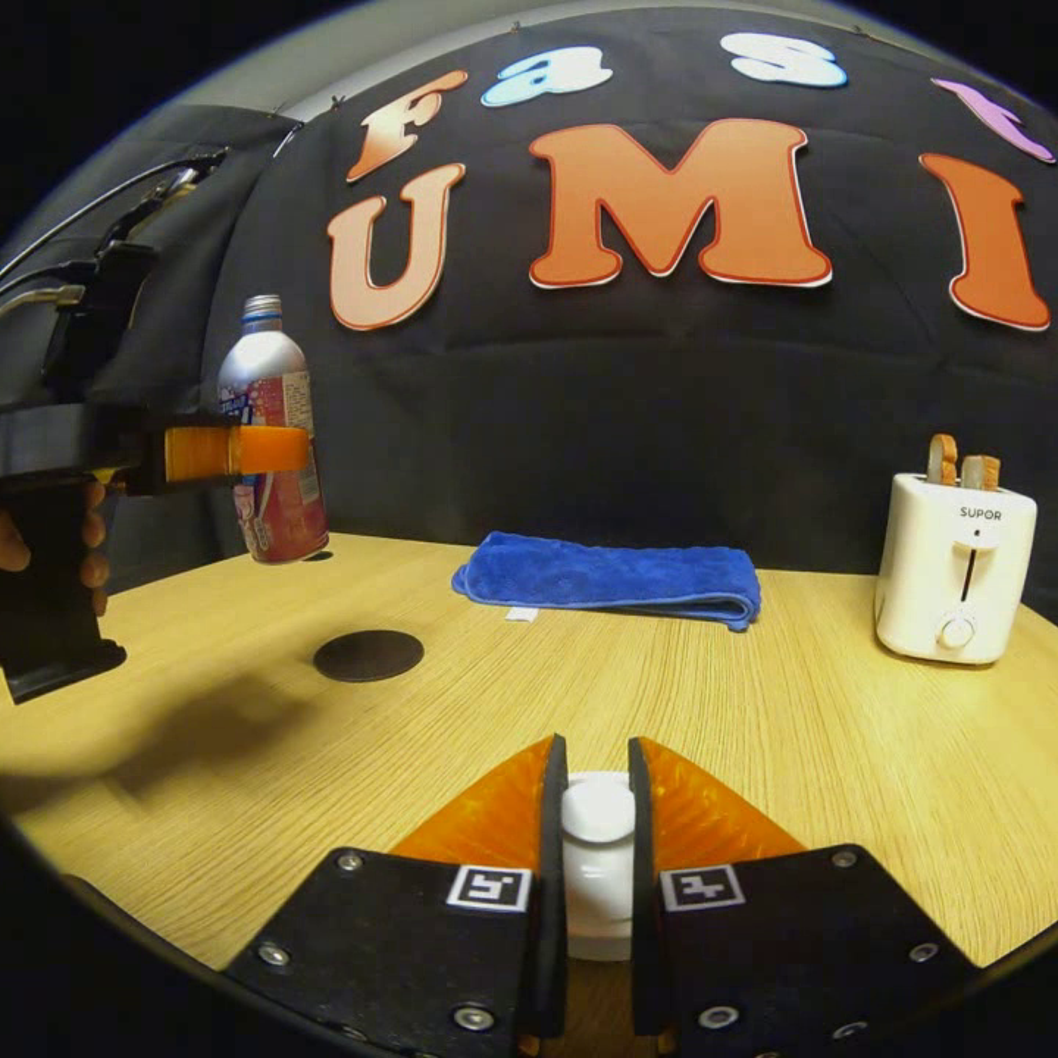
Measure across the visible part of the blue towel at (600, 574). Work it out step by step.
Actual span ≈ 32.1 cm
Edges: (471, 561), (759, 592)
Span in pixels = √((759 − 471)² + (592 − 561)²) = 290 px
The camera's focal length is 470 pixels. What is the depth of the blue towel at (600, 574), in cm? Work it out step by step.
Distance from the camera = focal length × actual span ÷ span in pixels = 470 × 32.1 ÷ 290 = 52.0 cm
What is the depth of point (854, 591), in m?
0.48
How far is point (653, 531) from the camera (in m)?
0.59
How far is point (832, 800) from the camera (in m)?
0.19
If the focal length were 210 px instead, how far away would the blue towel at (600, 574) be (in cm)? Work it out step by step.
Distance from the camera = focal length × actual span ÷ span in pixels = 210 × 32.1 ÷ 290 = 23.2 cm
